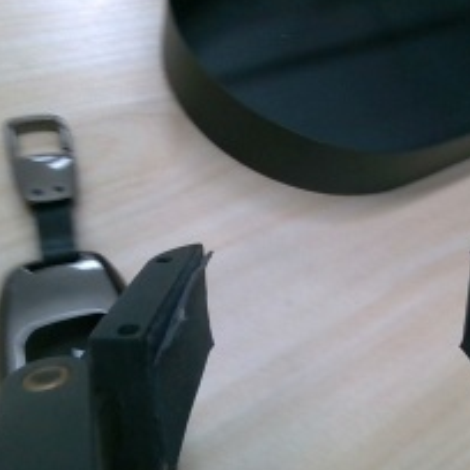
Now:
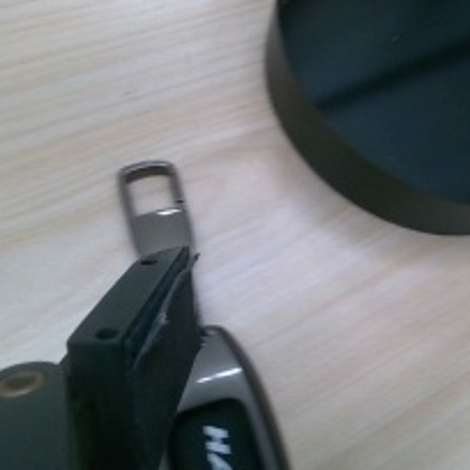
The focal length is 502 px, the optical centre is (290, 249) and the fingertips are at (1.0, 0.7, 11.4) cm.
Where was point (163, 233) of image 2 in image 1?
[48, 181]
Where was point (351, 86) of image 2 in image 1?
[245, 70]
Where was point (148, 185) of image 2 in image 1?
[36, 139]
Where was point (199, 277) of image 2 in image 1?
[86, 220]
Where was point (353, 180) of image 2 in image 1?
[250, 144]
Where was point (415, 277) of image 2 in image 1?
[303, 228]
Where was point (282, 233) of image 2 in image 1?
[171, 186]
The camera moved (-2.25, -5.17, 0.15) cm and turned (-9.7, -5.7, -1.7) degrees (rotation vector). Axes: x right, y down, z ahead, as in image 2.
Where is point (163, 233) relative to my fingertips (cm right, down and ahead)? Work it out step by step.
Match in image 1: (48, 181)
Lens distortion: small
Corrected for the turn = (48, 181) rotated by (9.7, 5.7, 1.7) degrees = (102, 90)
Shift in y = 90 − 233 = -143 px
Pixels from centre = 90 − 249 = -159 px
Depth = (focal length × move down − pixels from centre × move ahead) ÷ shift = (502 × (-5.17) − (-159) × 0.15) ÷ (-143) = (-2595.34 − (-23.85)) ÷ (-143) = -2571.49 ÷ (-143) = 18.0 cm
Right of the camera = (x − centre x) × depth ÷ focal length = (163 − 290) × 18.0 ÷ 502 = -4.6 cm
Down from the camera = (y − centre y) × depth ÷ focal length = (233 − 249) × 18.0 ÷ 502 = -0.6 cm
Offset = (right, down, depth) − fingertips = (-4.6, -0.6, 18.0) − (1.0, 0.7, 11.4) = (-5.6, -1.3, 6.6) cm
Would the fingertips close on that exact spot? no
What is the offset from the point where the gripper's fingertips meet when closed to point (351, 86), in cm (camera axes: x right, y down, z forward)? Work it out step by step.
Match in image 1: (245, 70)
Lens distortion: small
Corrected for the turn = (245, 70) rotated by (9.7, 5.7, 1.7) degrees = (301, -33)
Shift in y = -33 − 86 = -119 px
Pixels from centre = -33 − 249 = -282 px
Depth = (focal length × move down − pixels from centre × move ahead) ÷ shift = (502 × (-5.17) − (-282) × 0.15) ÷ (-119) = (-2595.34 − (-42.3)) ÷ (-119) = -2553.04 ÷ (-119) = 21.5 cm
Right of the camera = (x − centre x) × depth ÷ focal length = (351 − 290) × 21.5 ÷ 502 = 2.6 cm
Down from the camera = (y − centre y) × depth ÷ focal length = (86 − 249) × 21.5 ÷ 502 = -7.0 cm
Offset = (right, down, depth) − fingertips = (2.6, -7.0, 21.5) − (1.0, 0.7, 11.4) = (1.6, -7.7, 10.1) cm
Would the fingertips close on that exact spot? no
